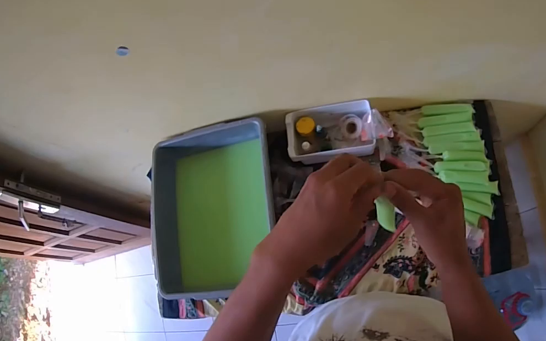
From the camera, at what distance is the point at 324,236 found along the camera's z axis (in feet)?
1.070

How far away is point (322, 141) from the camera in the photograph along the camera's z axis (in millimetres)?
815

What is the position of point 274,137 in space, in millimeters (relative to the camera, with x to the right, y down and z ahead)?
(4, -90, 926)

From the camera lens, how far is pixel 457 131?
2.481 ft

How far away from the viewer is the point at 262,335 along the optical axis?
1.170 feet

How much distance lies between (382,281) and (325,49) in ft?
1.924

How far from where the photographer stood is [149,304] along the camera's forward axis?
67.23 inches

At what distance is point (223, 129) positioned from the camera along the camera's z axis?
0.826 metres

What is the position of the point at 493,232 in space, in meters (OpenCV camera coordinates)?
(0.521, 0.142, 0.676)

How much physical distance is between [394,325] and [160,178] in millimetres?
653

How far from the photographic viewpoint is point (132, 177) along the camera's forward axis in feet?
3.415

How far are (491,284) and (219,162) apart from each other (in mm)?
1023

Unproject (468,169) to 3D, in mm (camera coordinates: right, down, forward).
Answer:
(454, -10, 701)

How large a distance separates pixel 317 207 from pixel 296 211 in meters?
0.023

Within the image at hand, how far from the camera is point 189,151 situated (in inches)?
35.97

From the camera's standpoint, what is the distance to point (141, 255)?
1888 millimetres

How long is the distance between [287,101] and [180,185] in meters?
0.358

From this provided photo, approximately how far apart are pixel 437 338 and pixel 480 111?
643 mm
